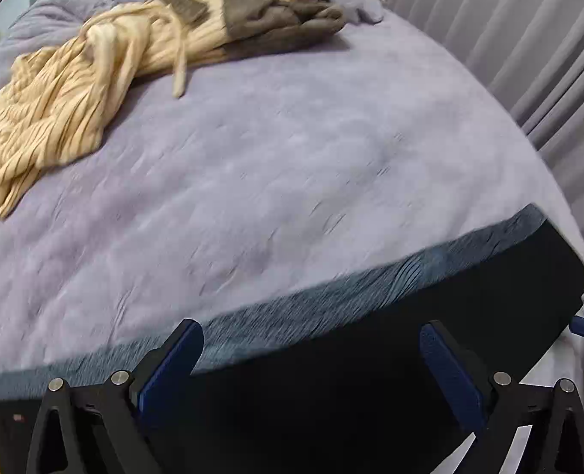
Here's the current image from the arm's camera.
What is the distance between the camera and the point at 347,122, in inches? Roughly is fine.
Approx. 10 in.

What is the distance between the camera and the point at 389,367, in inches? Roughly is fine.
Approx. 7 in.

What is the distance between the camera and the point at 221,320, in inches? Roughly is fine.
Approx. 7 in.

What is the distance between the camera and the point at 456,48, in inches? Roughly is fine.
Approx. 26 in.

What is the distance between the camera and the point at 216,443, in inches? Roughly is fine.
Approx. 5 in.

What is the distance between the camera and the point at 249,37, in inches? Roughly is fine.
Approx. 12 in.

